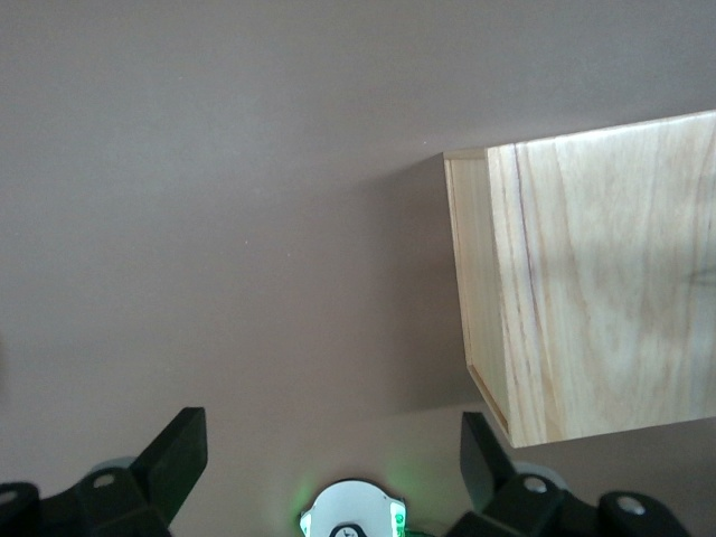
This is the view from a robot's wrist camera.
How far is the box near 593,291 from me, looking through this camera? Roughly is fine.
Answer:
It's 18 inches away.
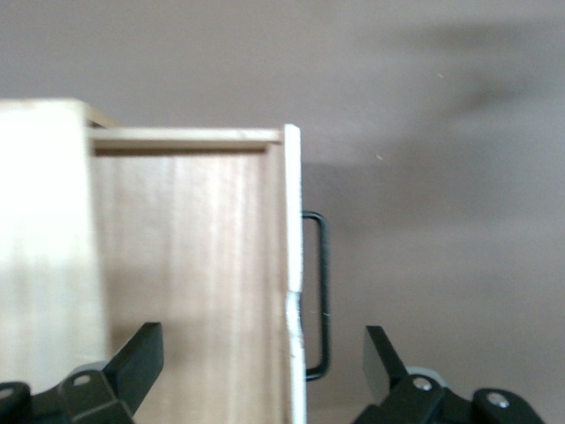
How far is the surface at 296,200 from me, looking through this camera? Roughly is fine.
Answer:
It's 10 inches away.
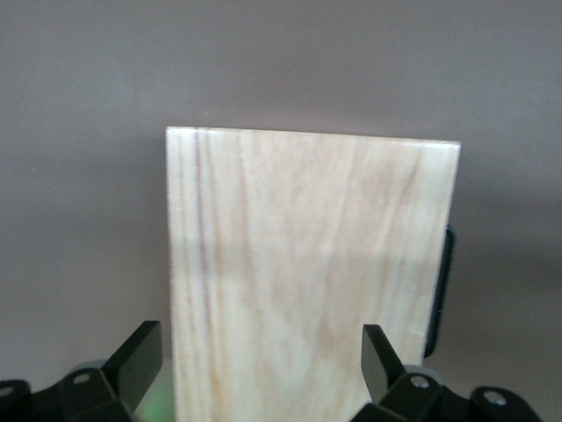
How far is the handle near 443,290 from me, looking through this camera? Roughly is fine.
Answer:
It's 21 inches away.
